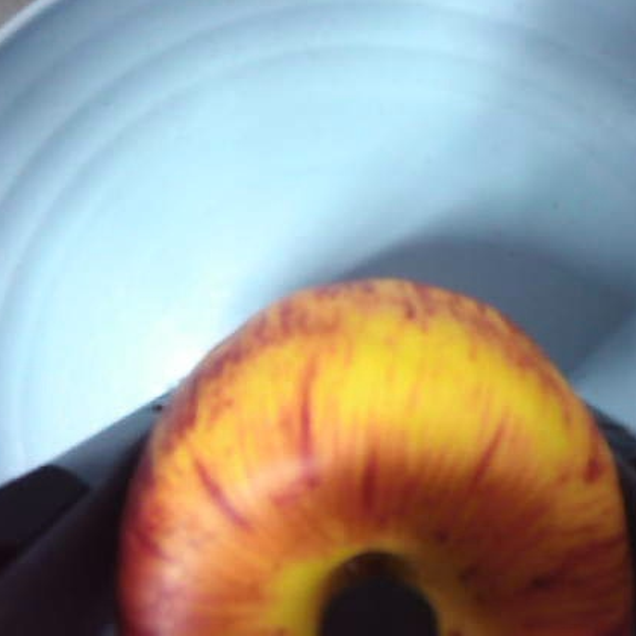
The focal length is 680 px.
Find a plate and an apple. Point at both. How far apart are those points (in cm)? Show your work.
Plate: pixel (267, 105), depth ≈ 13.5 cm
Apple: pixel (380, 427), depth ≈ 7.1 cm
Gap in the image plane ≈ 5.3 cm
Depth gap = 13.5 - 7.1 = 6.4 cm
Distance = sqrt(gap in the image plane^2 + depth gap^2) = sqrt(5.3^2 + 6.4^2) = 8.3 cm
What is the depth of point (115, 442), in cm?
8.6
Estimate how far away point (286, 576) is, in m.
0.072
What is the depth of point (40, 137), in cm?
12.8
